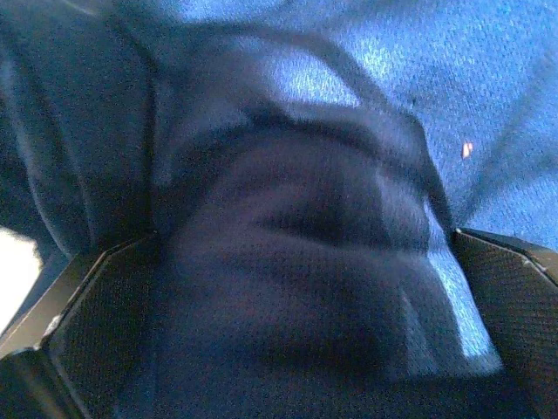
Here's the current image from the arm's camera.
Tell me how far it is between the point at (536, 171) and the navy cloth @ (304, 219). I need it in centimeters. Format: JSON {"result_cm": 7.1}
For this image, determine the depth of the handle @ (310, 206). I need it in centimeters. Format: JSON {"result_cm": null}
